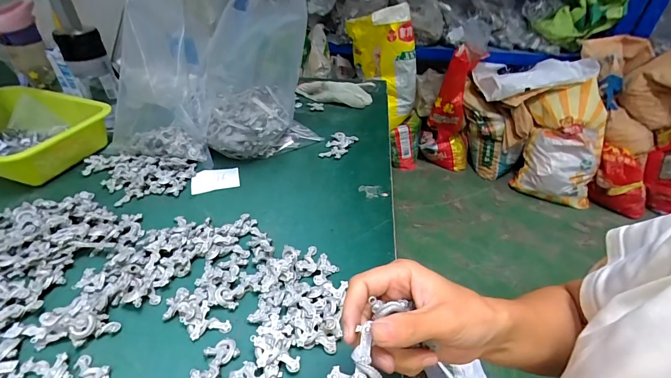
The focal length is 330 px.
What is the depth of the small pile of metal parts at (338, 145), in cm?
61.6
